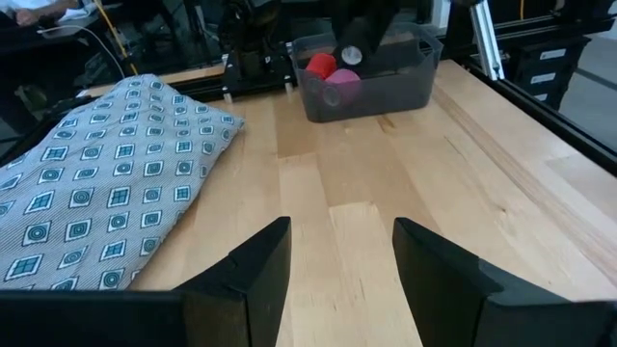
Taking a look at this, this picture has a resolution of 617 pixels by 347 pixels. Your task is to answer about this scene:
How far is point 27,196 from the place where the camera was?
27.7cm

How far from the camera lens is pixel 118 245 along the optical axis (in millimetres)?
284

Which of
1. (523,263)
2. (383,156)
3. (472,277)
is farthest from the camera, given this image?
(383,156)

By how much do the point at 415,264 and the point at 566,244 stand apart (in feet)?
0.865

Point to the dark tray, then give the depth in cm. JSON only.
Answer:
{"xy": [405, 87], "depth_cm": 43.6}

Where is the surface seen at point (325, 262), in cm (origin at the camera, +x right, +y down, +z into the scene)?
(1.2, 7.6, 27.7)

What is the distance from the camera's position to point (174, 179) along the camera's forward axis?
338 mm

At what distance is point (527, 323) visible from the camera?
1.92 inches

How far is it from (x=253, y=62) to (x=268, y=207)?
30.5 centimetres

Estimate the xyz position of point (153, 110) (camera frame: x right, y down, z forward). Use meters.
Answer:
(-0.199, -0.084, 0.391)

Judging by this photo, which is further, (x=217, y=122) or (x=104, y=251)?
(x=217, y=122)

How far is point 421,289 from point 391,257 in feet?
0.651

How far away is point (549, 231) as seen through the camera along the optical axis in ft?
0.915

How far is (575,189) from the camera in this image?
0.315 metres

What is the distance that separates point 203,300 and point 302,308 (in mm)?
223

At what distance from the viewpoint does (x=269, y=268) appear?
7.2 centimetres

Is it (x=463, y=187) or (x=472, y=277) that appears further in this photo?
(x=463, y=187)

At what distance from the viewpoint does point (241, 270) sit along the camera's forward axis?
67 mm
